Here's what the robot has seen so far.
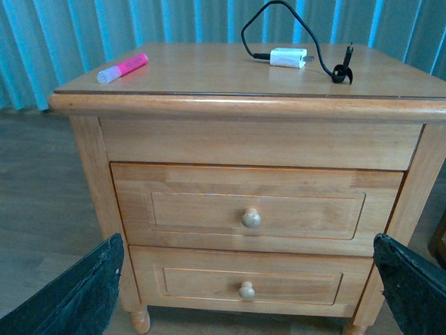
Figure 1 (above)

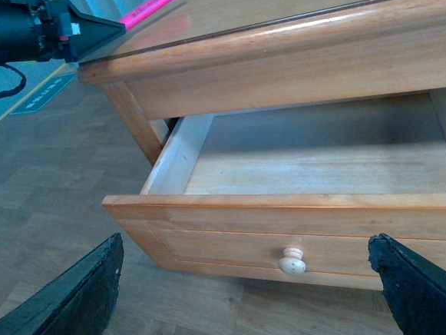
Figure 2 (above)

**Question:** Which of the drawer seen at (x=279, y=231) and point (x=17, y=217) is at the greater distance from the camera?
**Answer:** point (x=17, y=217)

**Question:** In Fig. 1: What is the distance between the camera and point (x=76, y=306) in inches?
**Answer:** 2.8 in

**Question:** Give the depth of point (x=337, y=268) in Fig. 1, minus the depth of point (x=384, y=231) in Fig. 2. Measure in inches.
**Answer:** 8.8 in

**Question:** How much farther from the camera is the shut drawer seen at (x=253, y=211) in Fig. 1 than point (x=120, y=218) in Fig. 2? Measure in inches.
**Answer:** 3.4 in

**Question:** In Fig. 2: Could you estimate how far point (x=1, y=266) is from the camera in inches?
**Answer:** 34.5 in

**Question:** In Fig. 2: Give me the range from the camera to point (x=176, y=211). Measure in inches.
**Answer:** 11.0 in

